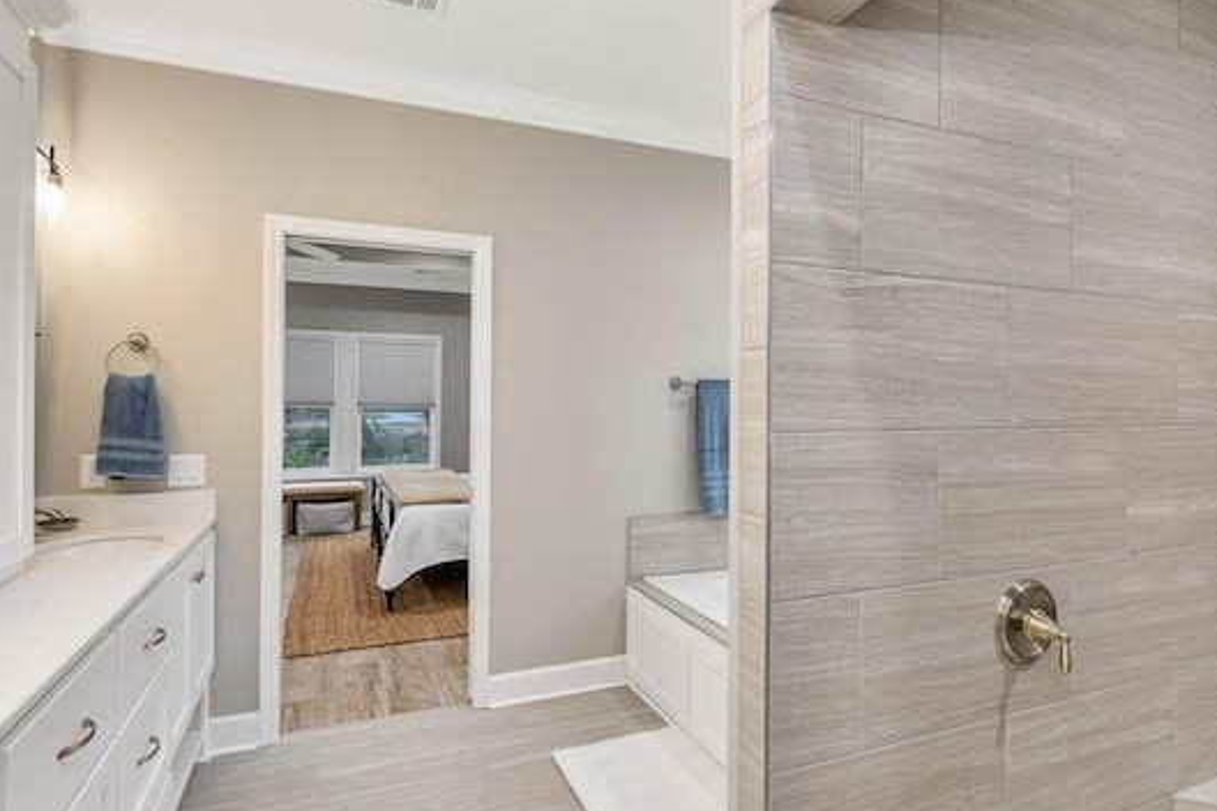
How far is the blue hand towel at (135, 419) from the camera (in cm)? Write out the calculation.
Edge pixels: (136, 374), (130, 479)
Physical size: about 38.6 cm
Size in the image = sqrt((136 - 130)^2 + (479 - 374)^2) = 105 px
Focal length: about 640 px
Depth = focal length * physical size / size in the image = 640 * 38.6 / 105 = 235.3 cm
